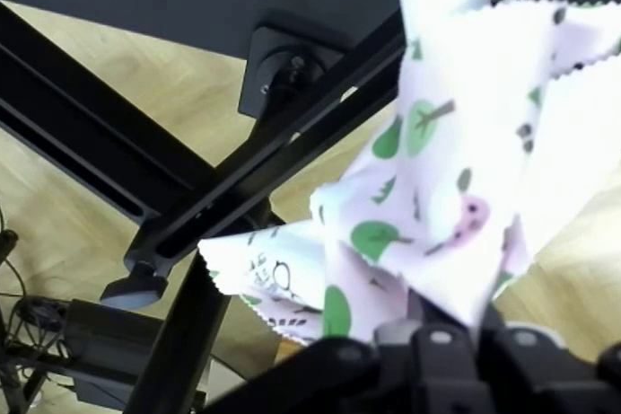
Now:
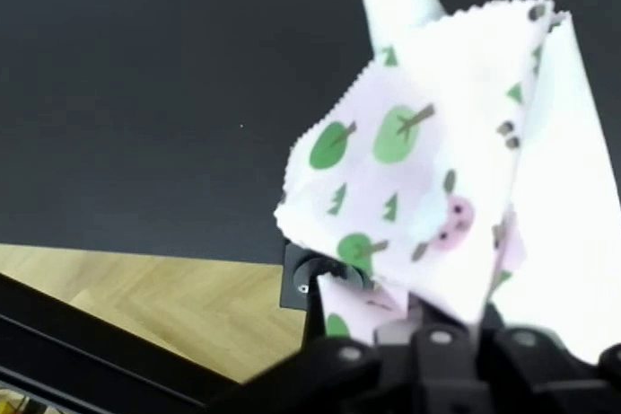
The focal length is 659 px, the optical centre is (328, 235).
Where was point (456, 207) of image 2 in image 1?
moved
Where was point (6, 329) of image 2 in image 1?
out of view
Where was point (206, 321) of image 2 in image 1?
hidden
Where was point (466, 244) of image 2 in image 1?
moved
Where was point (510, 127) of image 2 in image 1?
moved
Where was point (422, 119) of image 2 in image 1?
moved
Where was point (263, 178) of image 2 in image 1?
out of view
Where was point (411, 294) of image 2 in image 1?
moved
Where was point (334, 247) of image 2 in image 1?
moved
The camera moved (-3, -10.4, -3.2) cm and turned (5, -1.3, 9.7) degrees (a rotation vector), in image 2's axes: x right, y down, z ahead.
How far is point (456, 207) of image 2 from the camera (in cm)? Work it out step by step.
In image 1: it moved, so can't triangulate
Estimated depth ~ 14.8 cm
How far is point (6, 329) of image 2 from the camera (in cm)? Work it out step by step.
In image 1: out of view, so can't triangulate
Estimated depth ~ 35.5 cm
